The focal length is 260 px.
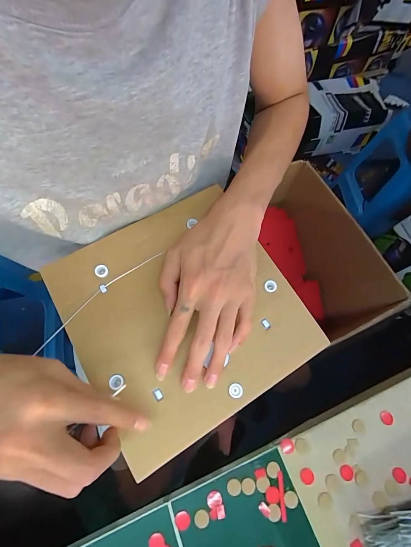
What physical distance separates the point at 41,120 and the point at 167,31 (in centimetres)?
8.8

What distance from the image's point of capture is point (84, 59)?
144mm

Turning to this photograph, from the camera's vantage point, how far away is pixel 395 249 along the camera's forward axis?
32.37 inches

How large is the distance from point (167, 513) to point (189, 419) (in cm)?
9.8

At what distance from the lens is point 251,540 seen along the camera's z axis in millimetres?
245

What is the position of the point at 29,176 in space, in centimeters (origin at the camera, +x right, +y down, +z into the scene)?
(-12.3, -6.8, 18.5)

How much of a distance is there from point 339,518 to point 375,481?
5.1 centimetres

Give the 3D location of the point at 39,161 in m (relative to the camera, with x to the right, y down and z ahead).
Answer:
(-0.111, -0.075, 0.176)

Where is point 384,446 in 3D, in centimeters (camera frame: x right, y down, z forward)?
(19.0, 18.3, 27.9)

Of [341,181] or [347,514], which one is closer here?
[347,514]

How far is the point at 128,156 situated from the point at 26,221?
10.0 cm

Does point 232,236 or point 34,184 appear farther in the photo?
point 232,236

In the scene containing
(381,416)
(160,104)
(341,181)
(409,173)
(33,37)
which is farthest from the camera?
(341,181)

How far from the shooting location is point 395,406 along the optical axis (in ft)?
0.958

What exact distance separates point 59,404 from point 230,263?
17.0cm

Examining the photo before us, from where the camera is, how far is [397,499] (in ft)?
0.867

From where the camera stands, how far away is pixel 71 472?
0.166 metres

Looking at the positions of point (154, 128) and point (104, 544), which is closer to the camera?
point (154, 128)

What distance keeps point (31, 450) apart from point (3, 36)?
0.723 feet

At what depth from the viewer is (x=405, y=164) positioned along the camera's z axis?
0.972m

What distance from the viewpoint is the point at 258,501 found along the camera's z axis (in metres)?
0.257

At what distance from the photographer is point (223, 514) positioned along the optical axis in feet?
0.820

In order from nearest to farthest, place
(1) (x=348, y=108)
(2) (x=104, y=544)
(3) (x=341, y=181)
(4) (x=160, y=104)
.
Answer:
1. (4) (x=160, y=104)
2. (2) (x=104, y=544)
3. (3) (x=341, y=181)
4. (1) (x=348, y=108)
